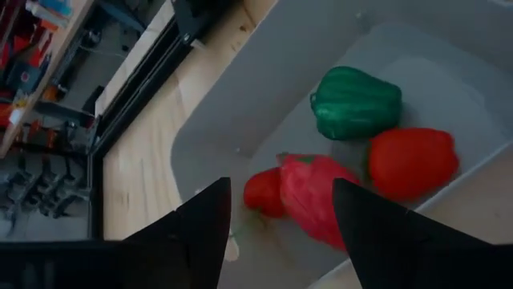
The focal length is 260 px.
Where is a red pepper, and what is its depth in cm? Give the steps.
Location: (413, 161)
Edge pixels: (413, 128), (413, 201)
Size in the image = 201 − 128 = 73 px
True size ≈ 4.1 cm
Depth = focal length × true size ÷ size in the image = 260 × 4.1 ÷ 73 = 14.6 cm
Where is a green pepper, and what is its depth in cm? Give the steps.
Location: (356, 101)
Edge pixels: (310, 103), (401, 103)
Size in the image = 401 − 310 = 91 px
True size ≈ 5.7 cm
Depth = focal length × true size ÷ size in the image = 260 × 5.7 ÷ 91 = 16.3 cm
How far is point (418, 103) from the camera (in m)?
0.171
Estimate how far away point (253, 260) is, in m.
0.180
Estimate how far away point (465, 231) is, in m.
0.143
